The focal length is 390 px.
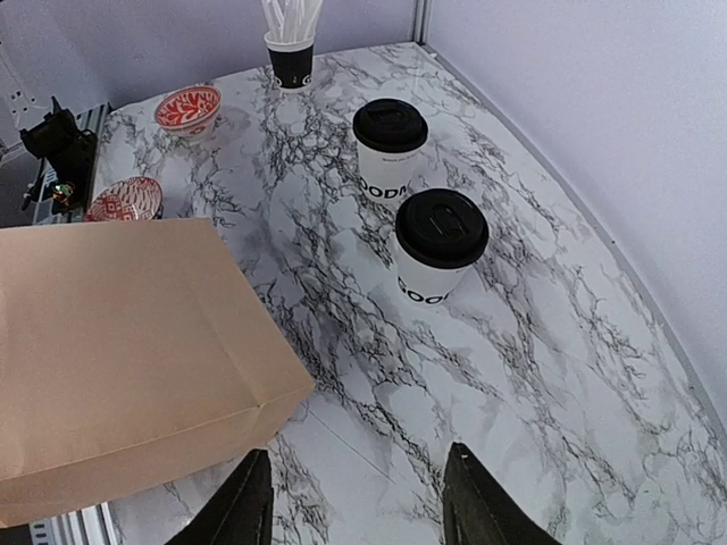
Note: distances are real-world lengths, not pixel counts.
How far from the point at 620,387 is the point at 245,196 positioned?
1.786 ft

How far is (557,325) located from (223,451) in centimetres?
38.5

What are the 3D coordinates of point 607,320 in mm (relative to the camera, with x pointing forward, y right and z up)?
(426, 322, -65)

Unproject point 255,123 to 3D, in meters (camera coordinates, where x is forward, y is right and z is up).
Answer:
(0.616, -0.167, 0.247)

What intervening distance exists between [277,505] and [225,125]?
573 millimetres

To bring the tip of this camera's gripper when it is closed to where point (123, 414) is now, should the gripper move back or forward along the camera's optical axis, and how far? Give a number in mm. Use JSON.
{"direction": "forward", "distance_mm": 103}

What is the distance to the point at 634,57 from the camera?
0.367m

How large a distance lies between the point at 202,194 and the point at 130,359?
0.349m

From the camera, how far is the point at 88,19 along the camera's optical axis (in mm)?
528

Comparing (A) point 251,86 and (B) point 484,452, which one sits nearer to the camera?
(B) point 484,452

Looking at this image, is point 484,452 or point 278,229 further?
point 278,229

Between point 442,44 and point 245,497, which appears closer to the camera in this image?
point 245,497

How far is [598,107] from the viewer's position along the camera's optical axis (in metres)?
0.460

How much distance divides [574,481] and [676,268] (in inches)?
12.37

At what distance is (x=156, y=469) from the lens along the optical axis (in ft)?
0.777

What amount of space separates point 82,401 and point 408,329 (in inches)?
12.67

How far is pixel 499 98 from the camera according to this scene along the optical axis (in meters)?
0.665

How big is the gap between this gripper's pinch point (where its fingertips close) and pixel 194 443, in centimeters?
19.7

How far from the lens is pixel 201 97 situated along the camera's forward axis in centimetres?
59.7

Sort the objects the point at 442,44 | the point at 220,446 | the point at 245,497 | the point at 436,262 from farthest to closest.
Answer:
the point at 442,44
the point at 436,262
the point at 220,446
the point at 245,497

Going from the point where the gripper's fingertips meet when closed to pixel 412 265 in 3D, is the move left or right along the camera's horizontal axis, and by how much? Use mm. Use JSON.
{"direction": "right", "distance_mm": 53}

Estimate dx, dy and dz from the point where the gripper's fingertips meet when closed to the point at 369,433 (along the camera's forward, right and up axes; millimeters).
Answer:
(266, 14, -107)

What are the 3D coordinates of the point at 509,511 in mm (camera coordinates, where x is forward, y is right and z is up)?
(62, 30, -47)

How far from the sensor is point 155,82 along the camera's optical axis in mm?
697

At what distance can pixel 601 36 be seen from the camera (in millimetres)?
402

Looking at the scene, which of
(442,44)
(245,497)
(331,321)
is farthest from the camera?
(442,44)

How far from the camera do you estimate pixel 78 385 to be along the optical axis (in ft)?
0.626
